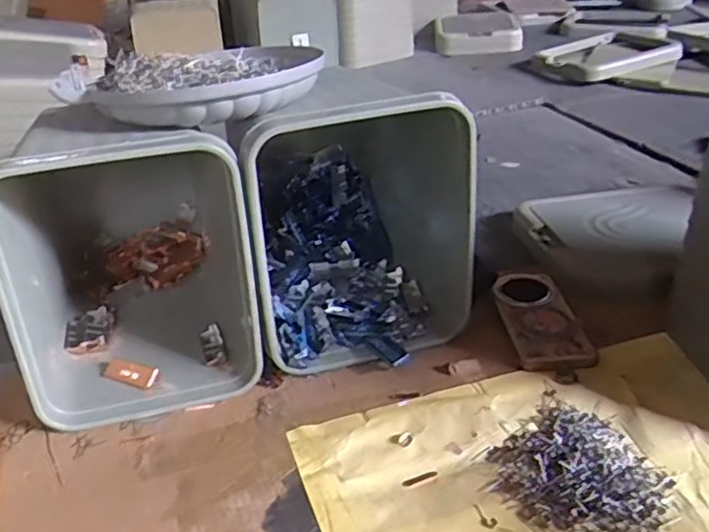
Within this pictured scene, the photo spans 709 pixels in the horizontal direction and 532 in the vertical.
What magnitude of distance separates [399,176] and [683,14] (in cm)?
153.6

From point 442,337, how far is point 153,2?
0.986 meters

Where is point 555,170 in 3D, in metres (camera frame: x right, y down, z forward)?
(0.330, -0.158, 1.151)

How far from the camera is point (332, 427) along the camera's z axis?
61.6 cm

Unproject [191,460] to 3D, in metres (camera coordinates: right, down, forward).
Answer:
(-0.142, 0.169, 0.583)

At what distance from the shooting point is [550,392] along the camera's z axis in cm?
65.2

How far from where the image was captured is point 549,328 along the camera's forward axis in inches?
28.20

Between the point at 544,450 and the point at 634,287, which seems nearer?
the point at 544,450

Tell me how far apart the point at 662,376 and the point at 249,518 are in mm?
392

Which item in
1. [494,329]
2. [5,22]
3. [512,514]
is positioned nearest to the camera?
[512,514]

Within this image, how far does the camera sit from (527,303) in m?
0.762

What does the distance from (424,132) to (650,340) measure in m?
0.310

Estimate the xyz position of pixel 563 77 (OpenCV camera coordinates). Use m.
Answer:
(0.460, -0.416, 1.547)

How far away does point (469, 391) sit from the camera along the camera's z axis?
2.157 feet

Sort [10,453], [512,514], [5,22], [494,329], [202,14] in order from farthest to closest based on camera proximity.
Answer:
[202,14] → [5,22] → [494,329] → [10,453] → [512,514]

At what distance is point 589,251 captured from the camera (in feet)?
2.698

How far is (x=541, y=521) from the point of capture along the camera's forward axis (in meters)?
0.528

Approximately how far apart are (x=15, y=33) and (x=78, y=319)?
2.076 ft

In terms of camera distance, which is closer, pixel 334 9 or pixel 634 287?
pixel 634 287

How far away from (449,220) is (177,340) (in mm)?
314

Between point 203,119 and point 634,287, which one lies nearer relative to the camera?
point 203,119

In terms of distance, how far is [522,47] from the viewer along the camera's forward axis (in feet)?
5.701

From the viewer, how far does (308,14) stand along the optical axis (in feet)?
4.789
